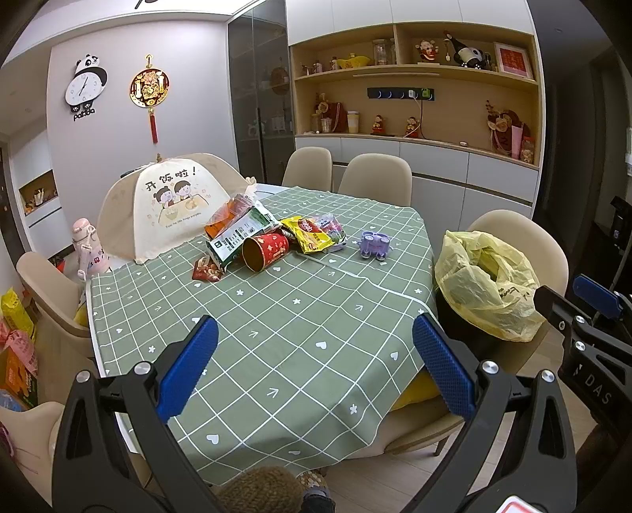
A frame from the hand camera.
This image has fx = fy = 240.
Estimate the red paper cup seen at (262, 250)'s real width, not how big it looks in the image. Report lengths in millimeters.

For the red paper cup seen at (262, 250), the width is 60 mm.

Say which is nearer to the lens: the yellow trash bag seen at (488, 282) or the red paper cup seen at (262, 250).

Between the yellow trash bag seen at (488, 282) and the red paper cup seen at (262, 250), the lens is nearest to the yellow trash bag.

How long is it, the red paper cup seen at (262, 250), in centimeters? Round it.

The real-world length of the red paper cup seen at (262, 250) comes to approximately 10 cm.

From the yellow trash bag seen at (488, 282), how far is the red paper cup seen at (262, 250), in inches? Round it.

Between the yellow trash bag seen at (488, 282) and the red paper cup seen at (262, 250), the distance is 16 in.

